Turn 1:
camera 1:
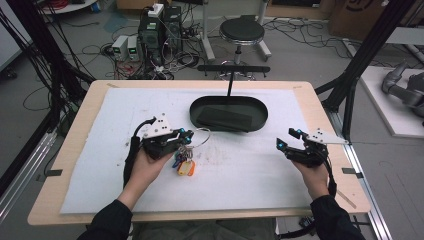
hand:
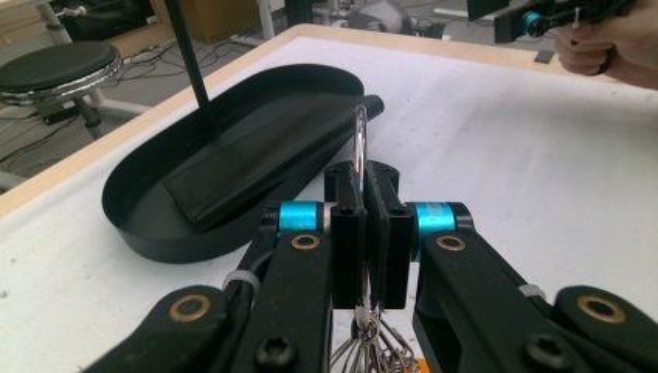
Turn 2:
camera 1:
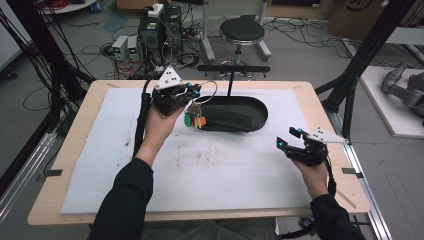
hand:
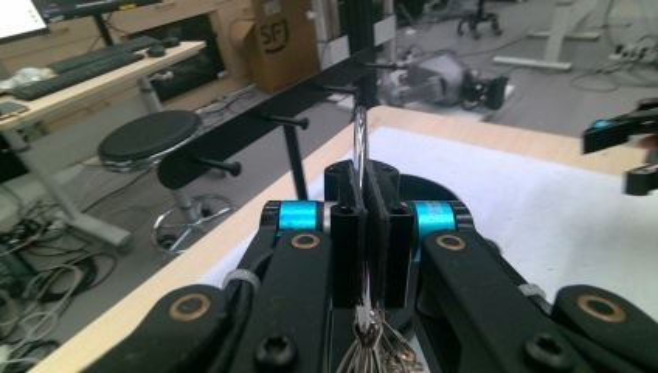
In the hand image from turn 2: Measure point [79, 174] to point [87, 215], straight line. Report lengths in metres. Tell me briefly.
Somewhere around 0.62 m.
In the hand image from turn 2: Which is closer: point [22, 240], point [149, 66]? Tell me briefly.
Point [149, 66], by the look of it.
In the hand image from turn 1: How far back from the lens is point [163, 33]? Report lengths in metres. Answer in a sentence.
The depth is 2.47 m.
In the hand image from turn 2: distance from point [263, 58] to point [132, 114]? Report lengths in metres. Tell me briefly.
1.07 m
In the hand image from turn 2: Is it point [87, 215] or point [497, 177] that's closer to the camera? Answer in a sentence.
The closer one is point [497, 177].
